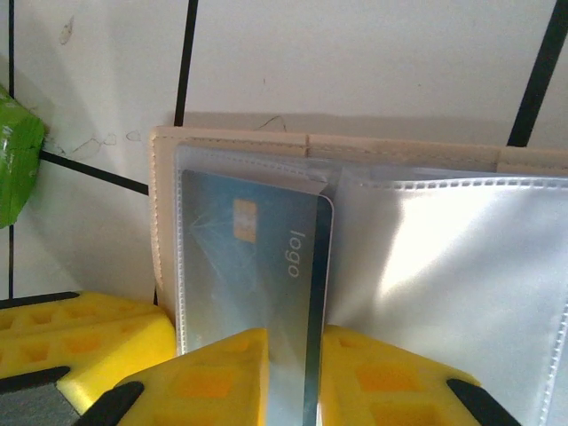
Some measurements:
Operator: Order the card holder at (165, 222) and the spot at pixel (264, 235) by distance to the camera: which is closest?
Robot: spot at pixel (264, 235)
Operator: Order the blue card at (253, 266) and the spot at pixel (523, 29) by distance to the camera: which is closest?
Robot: spot at pixel (523, 29)
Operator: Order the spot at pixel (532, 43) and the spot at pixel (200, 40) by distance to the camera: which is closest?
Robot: spot at pixel (532, 43)
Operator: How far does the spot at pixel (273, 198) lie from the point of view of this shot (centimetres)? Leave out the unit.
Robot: 9.4
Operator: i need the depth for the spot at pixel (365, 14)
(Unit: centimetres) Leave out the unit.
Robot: 9.0
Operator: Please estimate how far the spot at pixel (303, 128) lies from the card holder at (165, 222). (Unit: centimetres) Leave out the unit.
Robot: 5.8
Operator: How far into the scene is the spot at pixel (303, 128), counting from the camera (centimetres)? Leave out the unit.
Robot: 10.1
